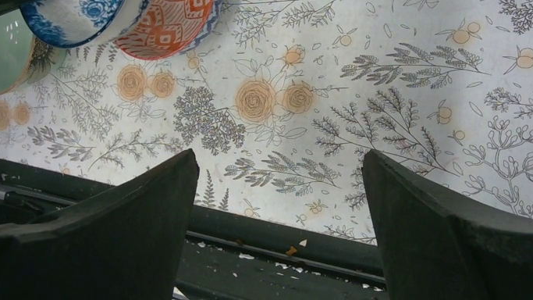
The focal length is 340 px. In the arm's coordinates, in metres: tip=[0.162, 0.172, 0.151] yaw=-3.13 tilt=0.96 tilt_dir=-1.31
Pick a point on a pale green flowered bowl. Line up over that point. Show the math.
Pale green flowered bowl: at (5, 59)
Going straight down, the gripper lands at: (340, 143)
Error right in the image: about -0.362 m
Error up in the image: about 0.092 m
Image right, in the arm's axes = (cos(yaw), sin(yaw)) = (cos(-3.13), sin(-3.13)) = (-1.000, -0.012)
Image up, in the arm's axes = (-sin(yaw), cos(yaw)) = (0.012, -1.000)
Move = error right * image right + error up * image up = -0.362 * (-1.000, -0.012) + 0.092 * (0.012, -1.000) = (0.363, -0.088) m
Target = tip + move = (0.162, 0.172) + (0.363, -0.088) = (0.525, 0.084) m
Distance to move = sqrt(0.363^2 + (-0.088)^2) = 0.374 m
Lined up already (within 0.02 m)? 0.374 >= 0.02, so no
